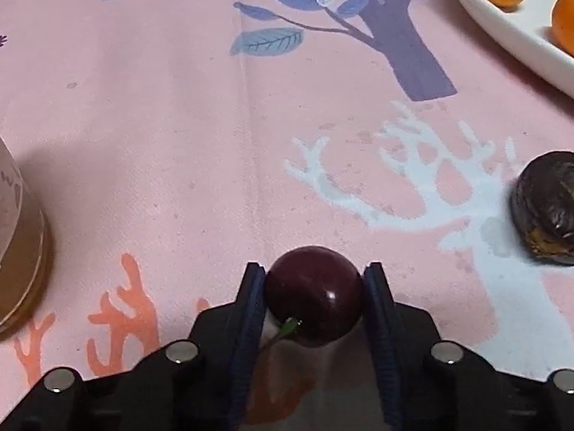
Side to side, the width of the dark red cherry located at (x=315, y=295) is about 27 mm.
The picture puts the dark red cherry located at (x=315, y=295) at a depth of 105 mm.
